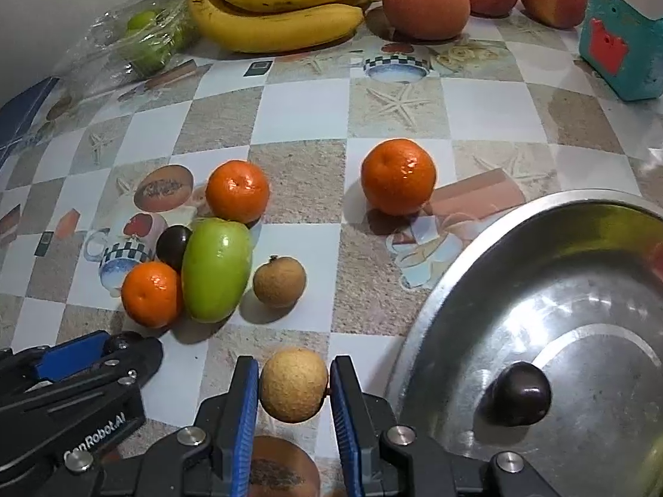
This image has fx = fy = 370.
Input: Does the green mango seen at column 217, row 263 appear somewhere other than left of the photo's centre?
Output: No
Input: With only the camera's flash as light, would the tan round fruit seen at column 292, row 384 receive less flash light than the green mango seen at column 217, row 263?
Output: No
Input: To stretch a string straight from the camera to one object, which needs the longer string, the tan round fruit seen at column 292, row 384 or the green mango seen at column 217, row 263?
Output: The green mango
